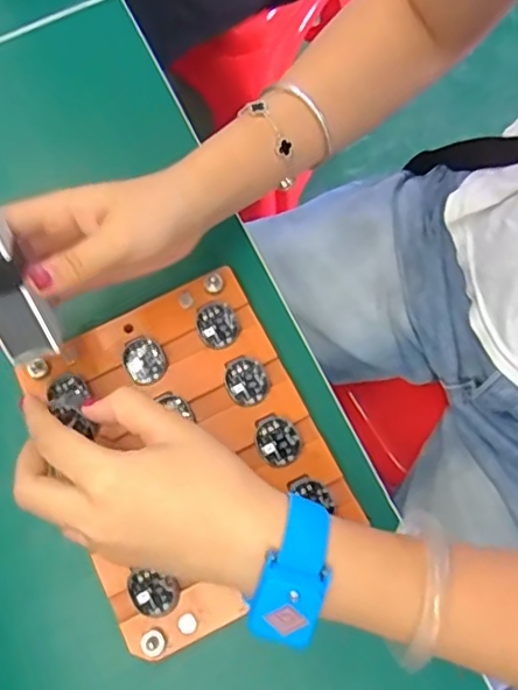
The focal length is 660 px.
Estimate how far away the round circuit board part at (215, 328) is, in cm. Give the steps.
Edge pixels: (217, 301), (217, 350)
Physical size ≈ 3.0 cm
Size in pixels = 350 - 301 = 49 px
Distance = focal length * physical size / size in pixels = 660 * 3.0 / 49 = 40.4 cm
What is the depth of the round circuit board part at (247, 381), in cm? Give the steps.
Edge pixels: (246, 356), (246, 406)
Physical size ≈ 3.0 cm
Size in pixels = 406 - 356 = 50 px
Distance = focal length * physical size / size in pixels = 660 * 3.0 / 50 = 39.6 cm
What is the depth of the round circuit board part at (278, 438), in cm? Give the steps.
Edge pixels: (278, 416), (278, 467)
Physical size ≈ 3.0 cm
Size in pixels = 467 - 416 = 51 px
Distance = focal length * physical size / size in pixels = 660 * 3.0 / 51 = 38.8 cm
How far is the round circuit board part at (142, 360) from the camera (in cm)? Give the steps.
Edge pixels: (145, 336), (145, 385)
Physical size ≈ 3.1 cm
Size in pixels = 385 - 336 = 49 px
Distance = focal length * physical size / size in pixels = 660 * 3.1 / 49 = 41.8 cm
